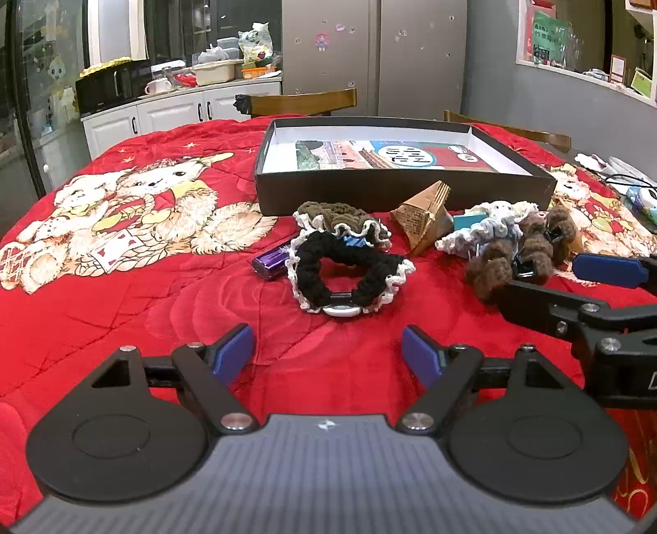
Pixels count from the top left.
When the surface at 354,109 and the surface at 403,183 are compared by camera distance, the farther is the surface at 354,109.
The surface at 248,339 appears at a camera distance of 13.1 cm.
From the lens, the surface at 198,114 is about 155.9 cm away.
